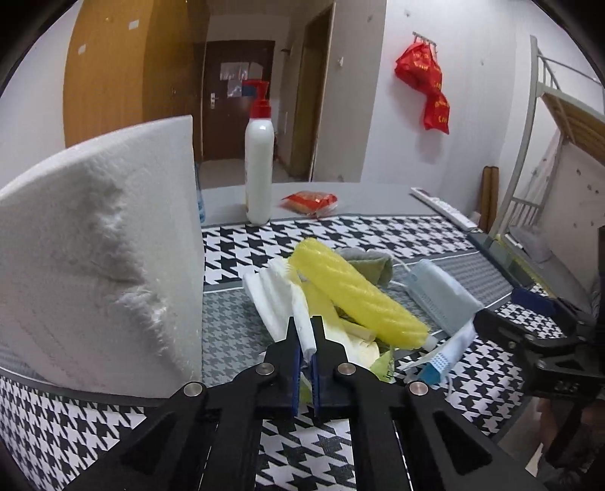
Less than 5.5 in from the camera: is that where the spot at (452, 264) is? No
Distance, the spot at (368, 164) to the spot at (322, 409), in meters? Approximately 1.432 m
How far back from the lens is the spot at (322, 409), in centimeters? Approximately 6.4 cm
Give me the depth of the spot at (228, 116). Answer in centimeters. Approximately 292.9 cm
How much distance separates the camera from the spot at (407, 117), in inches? Approximately 44.5 in
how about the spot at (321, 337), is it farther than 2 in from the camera Yes
